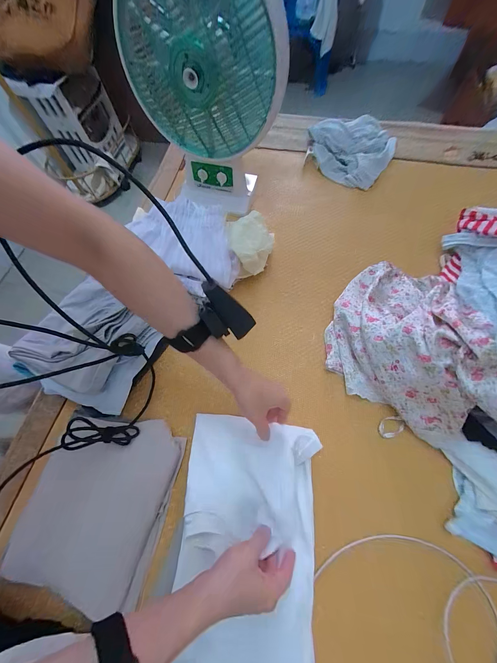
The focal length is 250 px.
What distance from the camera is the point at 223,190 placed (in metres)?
0.64

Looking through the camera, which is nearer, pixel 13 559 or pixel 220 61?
pixel 13 559

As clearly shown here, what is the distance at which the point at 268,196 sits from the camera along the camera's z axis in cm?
66.7

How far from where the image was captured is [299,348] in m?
0.50

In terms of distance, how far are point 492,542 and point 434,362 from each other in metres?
0.26

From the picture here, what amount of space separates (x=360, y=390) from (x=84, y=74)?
157.9cm

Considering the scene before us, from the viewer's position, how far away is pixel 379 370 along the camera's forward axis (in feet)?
1.39

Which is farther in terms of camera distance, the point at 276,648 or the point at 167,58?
the point at 167,58

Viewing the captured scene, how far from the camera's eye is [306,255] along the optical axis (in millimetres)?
586

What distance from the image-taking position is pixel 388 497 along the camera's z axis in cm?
38.9

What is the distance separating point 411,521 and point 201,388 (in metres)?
0.39

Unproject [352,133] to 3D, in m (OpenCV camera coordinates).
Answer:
(0.284, -0.540, 0.683)

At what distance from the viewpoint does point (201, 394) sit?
1.536 feet

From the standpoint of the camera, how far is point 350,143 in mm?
676

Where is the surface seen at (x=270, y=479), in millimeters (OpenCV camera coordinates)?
(31, 213, 360)

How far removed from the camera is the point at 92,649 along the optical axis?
20.0 centimetres

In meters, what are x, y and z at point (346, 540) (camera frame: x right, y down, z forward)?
(0.144, 0.307, 0.368)

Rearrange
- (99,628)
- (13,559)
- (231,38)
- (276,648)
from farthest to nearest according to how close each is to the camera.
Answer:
(231,38)
(13,559)
(276,648)
(99,628)

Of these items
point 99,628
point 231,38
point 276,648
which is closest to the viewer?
point 99,628

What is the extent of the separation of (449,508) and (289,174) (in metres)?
0.79

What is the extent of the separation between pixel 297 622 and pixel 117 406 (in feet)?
1.31

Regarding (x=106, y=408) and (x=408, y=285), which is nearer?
(x=106, y=408)

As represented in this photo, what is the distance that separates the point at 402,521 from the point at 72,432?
20.12 inches
